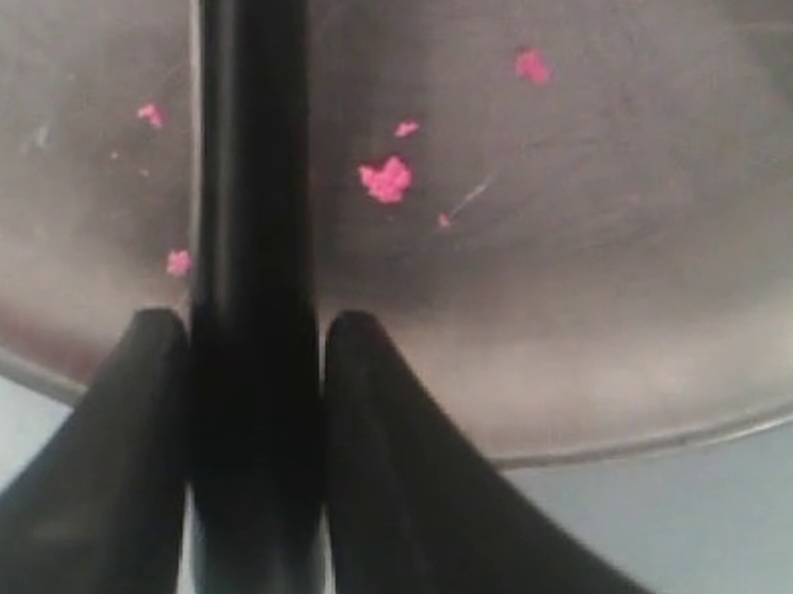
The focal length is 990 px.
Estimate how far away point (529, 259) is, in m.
0.131
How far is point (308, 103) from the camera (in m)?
0.125
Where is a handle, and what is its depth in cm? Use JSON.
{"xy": [257, 406], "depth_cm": 10.0}
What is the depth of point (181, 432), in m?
0.089
